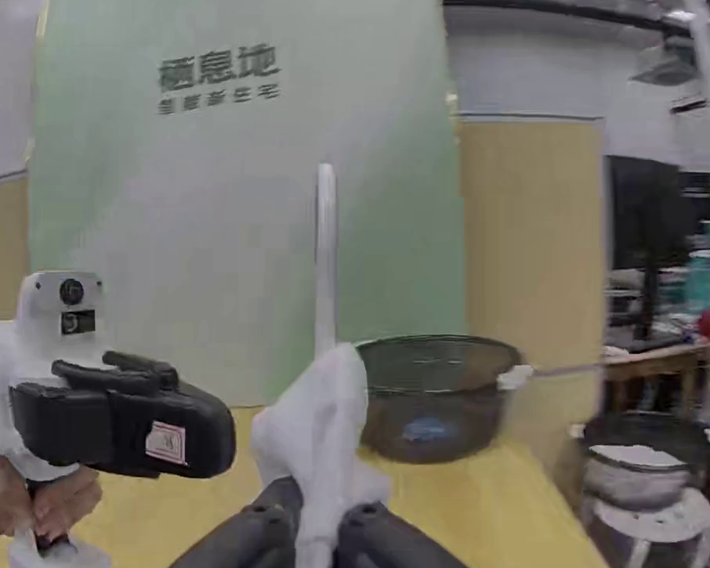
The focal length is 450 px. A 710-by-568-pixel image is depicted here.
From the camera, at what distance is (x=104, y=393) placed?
0.176 metres

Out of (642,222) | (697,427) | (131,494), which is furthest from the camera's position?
(642,222)

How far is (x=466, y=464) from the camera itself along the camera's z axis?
0.701 m

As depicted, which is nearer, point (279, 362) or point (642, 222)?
point (279, 362)

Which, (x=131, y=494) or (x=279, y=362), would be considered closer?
(x=131, y=494)

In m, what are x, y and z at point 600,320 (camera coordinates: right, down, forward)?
(0.666, 0.092, 1.095)

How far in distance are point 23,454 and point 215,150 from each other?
36.20 inches

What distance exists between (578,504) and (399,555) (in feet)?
4.225

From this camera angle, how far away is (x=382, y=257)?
1.016m

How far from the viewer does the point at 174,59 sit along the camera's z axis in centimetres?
99.0

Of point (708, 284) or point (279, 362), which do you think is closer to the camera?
point (279, 362)

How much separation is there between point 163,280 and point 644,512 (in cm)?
129.8

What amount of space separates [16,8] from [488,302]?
168.3 centimetres

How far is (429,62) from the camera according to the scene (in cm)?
99.6

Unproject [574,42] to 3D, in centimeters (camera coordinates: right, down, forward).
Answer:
(292.3, -314.7, 490.2)

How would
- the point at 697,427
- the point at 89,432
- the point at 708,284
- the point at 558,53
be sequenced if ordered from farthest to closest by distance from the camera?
the point at 558,53
the point at 708,284
the point at 697,427
the point at 89,432

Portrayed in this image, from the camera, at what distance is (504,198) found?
3.408ft

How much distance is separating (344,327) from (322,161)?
38.7cm

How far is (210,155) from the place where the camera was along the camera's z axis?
1001 millimetres

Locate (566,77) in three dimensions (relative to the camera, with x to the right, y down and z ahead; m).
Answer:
(2.762, -2.636, 4.985)

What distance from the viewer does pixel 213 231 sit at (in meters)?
1.007

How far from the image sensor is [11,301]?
3.329 ft

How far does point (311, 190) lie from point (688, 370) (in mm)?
1307
